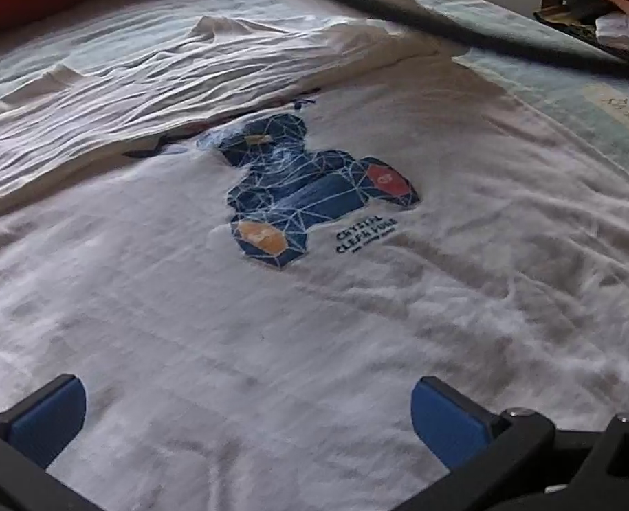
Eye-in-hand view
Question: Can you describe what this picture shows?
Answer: A pale T-shirt with a blue geometric print lies partly bunched up on a light greenish patterned cloth, with two blue-padded gripper fingers at the bottom of the view and a dark cable-like strip at the top.

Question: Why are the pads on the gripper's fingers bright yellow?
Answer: They aren't yellow; the pads are blue.

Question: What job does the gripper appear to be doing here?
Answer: It seems to be folding or spreading out a garment.

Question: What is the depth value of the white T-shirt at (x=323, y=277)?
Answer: 0.22 m.

